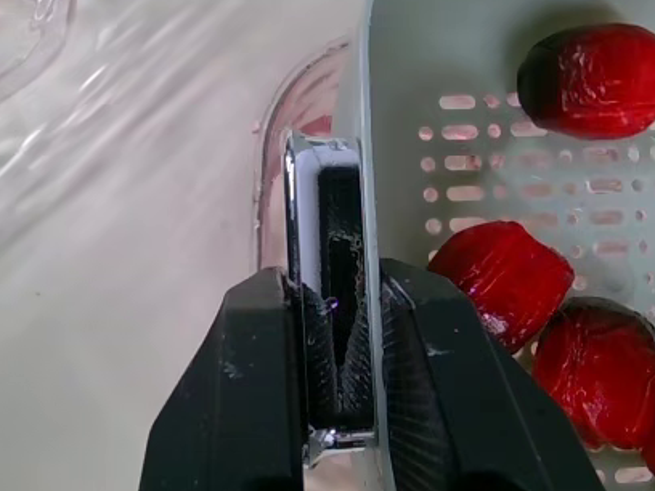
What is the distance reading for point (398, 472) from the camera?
7.6 cm

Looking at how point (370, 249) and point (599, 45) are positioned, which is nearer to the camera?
point (370, 249)

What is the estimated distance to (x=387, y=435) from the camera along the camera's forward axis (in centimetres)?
8.0

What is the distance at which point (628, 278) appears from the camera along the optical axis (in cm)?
15.6

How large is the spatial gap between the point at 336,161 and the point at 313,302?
0.063 feet

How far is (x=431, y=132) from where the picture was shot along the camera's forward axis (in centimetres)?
14.8

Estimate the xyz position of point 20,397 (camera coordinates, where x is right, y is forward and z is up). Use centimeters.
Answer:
(-10.5, 20.7, -5.2)

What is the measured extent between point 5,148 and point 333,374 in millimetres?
190

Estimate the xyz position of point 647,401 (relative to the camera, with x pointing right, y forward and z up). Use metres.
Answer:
(0.066, 0.135, -0.032)

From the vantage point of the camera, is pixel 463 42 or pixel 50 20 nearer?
pixel 463 42

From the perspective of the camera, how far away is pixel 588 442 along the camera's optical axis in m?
0.14

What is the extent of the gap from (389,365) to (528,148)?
0.302 ft

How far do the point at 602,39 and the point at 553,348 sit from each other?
67 mm

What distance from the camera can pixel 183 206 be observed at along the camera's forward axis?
22.7 cm

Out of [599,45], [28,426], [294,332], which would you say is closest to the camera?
[294,332]

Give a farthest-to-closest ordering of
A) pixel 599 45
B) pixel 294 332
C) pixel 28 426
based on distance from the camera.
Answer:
pixel 28 426 > pixel 599 45 > pixel 294 332

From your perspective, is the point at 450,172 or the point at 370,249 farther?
the point at 450,172

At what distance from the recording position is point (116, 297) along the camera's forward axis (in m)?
0.22

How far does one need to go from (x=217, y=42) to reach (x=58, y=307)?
11.5 cm

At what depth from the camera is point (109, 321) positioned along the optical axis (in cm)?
21.6

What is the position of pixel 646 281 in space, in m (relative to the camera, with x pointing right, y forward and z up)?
(0.076, 0.157, -0.009)

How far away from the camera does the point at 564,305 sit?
0.478 feet

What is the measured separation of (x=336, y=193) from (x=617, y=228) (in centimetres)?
9.9
